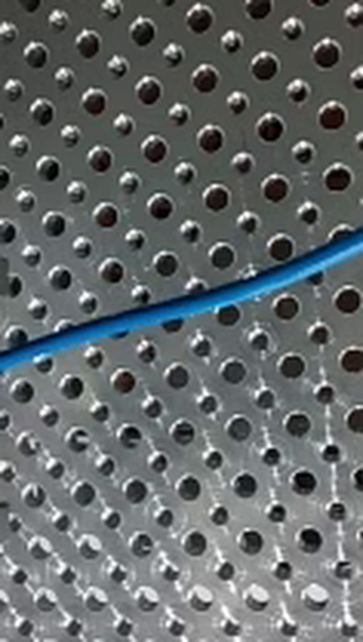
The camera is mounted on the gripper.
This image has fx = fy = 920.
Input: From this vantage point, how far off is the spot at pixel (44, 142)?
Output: 339 mm.
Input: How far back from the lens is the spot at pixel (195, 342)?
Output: 329 mm.
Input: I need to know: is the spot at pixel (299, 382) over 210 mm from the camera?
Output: Yes.
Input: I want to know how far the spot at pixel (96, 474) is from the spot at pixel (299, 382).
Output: 81 mm.
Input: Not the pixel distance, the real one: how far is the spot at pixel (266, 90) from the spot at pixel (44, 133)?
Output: 80 mm.
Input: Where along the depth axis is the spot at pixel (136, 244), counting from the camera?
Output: 337 mm.
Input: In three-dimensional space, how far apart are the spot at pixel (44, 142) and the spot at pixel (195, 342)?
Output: 91 mm.
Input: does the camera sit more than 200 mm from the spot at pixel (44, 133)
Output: Yes.
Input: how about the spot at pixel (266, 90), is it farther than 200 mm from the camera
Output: Yes.
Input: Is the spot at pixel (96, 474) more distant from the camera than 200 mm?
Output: Yes.
